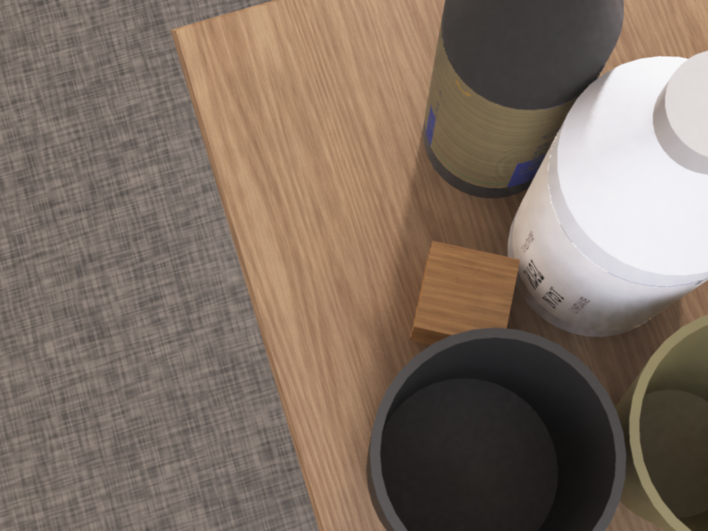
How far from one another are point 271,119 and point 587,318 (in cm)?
15.1

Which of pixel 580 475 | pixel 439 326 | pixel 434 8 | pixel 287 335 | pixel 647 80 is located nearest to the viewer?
pixel 647 80

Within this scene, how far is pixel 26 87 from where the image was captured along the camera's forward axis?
1.308m

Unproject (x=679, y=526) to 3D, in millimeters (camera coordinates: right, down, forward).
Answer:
(96, 77, 345)

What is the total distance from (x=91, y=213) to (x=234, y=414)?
27.0cm

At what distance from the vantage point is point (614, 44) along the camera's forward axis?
13.98 inches

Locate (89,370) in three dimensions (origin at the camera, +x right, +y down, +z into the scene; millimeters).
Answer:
(-279, 111, 1240)

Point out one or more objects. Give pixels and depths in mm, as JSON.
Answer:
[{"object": "cube", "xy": [463, 292], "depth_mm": 428}]

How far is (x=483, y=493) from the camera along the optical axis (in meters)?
0.441

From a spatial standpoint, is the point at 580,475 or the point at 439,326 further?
the point at 439,326

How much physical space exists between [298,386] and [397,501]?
0.058 m

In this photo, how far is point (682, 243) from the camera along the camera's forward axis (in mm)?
335

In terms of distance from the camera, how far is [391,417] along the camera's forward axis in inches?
17.60

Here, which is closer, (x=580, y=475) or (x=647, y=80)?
(x=647, y=80)

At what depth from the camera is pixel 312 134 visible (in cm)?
47.6

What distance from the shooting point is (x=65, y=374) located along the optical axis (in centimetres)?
123.9

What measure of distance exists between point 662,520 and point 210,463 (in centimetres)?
90.8

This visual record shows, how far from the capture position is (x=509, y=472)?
443 millimetres
